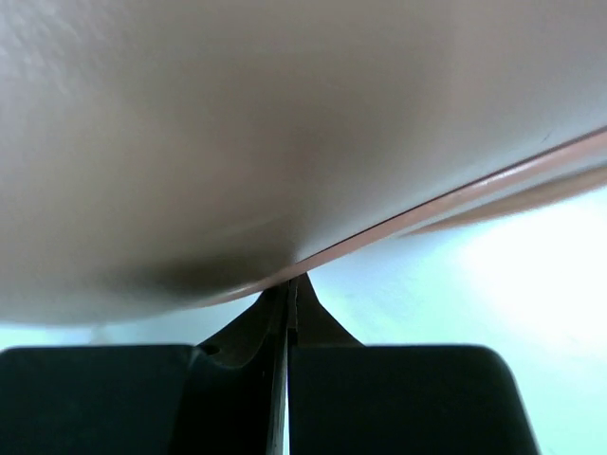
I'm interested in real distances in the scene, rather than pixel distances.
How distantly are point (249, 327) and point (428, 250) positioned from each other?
173 mm

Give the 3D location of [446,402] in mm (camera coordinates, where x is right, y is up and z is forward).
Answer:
(11, -14, 29)

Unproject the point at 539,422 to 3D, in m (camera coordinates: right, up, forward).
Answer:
(0.136, -0.118, 0.213)

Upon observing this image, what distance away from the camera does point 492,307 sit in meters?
0.225

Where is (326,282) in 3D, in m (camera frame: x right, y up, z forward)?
(0.014, -0.040, 0.244)

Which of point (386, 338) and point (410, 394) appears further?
point (386, 338)

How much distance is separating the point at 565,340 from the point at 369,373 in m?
0.244

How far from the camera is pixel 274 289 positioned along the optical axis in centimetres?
11.9

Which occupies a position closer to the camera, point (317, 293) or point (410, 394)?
point (410, 394)

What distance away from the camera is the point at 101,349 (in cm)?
3.3

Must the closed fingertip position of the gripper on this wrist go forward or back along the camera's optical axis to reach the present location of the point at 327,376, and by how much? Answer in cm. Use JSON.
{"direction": "back", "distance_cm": 11.8}

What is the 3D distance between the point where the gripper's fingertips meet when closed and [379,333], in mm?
113

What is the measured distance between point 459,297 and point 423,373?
0.716 feet

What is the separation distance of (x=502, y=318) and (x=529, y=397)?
4.8cm

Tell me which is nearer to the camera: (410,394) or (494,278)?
(410,394)

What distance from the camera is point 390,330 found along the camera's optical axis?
0.234 metres

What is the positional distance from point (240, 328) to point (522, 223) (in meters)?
0.206

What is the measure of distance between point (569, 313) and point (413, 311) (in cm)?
9.0

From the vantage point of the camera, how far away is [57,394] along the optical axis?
30 mm

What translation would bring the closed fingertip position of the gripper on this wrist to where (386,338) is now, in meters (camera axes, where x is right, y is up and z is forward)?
(0.056, -0.055, 0.084)

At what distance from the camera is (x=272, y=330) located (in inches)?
3.38

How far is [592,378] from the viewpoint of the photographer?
0.695 ft

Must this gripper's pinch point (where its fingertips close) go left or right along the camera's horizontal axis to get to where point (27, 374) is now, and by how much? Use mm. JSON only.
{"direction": "left", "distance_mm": 19}

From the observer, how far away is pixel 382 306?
0.776 ft

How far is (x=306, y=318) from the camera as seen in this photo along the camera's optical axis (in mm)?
94
